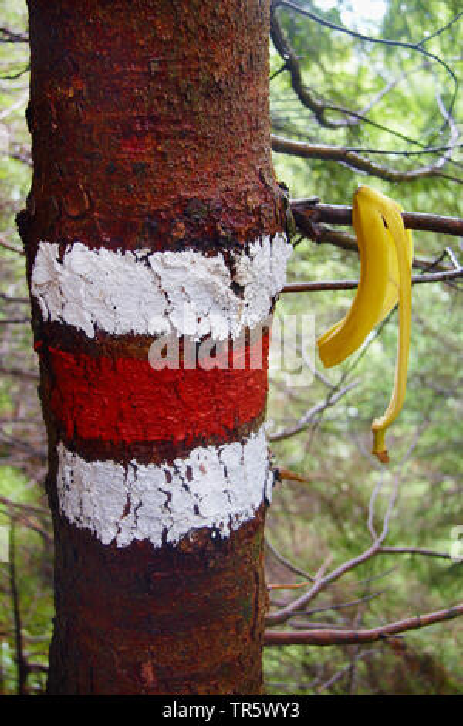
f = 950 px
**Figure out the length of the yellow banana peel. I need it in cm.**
It's 18.0 centimetres long.

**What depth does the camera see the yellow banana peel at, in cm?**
Estimated at 65.6 centimetres.

